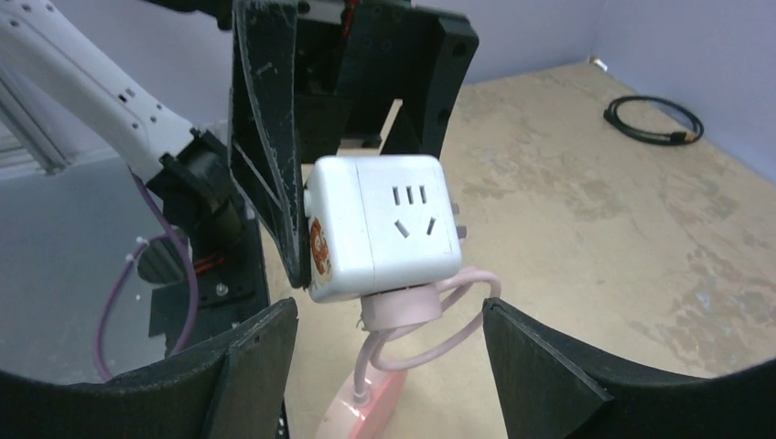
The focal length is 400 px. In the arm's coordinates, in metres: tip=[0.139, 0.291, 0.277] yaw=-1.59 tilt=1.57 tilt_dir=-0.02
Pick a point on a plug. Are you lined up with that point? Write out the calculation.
Plug: at (378, 209)
Spot straight below the gripper: (392, 323)
Offset right in the picture ≈ -0.005 m
Offset up in the picture ≈ 0.032 m
Picture right, in the arm's axes = (cos(yaw), sin(yaw)) = (cos(-1.59), sin(-1.59)) = (-0.019, -1.000)
Picture up, in the arm's axes = (-sin(yaw), cos(yaw)) = (1.000, -0.019)
Move = offset right × picture right + offset up × picture up = -0.005 × (-0.019, -1.000) + 0.032 × (1.000, -0.019) = (0.032, 0.004) m
New position = tip + move = (0.139, 0.291) + (0.032, 0.004) = (0.171, 0.295) m
Distance to move = √(0.032² + 0.004²) = 0.032 m
Lined up (within 0.02 m)? 0.032 ≥ 0.02, so no
